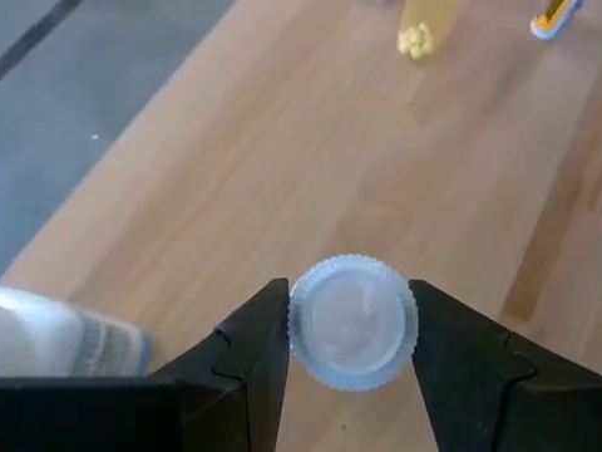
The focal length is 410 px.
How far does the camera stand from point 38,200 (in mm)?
1300

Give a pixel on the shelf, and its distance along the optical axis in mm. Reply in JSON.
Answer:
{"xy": [292, 151], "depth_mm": 201}

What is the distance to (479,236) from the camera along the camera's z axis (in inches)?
7.17

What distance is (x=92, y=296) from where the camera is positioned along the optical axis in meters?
0.180

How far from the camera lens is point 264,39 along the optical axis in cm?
22.6

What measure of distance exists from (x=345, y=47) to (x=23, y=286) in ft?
0.645

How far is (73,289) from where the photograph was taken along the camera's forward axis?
0.181 meters

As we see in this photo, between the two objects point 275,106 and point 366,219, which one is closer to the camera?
point 366,219

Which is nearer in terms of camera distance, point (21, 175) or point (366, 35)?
point (366, 35)

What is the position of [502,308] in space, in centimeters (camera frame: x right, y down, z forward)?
(8.7, 3.6, 17.1)

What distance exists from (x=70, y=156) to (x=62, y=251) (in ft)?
4.412

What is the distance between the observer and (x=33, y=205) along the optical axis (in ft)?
4.245

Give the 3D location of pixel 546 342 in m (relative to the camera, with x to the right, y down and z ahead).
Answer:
(0.191, 0.090, 0.305)

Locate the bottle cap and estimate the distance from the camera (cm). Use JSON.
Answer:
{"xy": [353, 322], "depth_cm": 9.2}

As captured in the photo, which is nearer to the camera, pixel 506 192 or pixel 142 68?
pixel 506 192

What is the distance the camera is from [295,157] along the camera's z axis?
0.200 meters

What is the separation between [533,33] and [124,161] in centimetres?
23.1

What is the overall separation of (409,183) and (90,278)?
151 millimetres

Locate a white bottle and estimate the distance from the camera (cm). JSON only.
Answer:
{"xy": [3, 332], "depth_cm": 9.7}

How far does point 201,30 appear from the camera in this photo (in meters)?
1.498
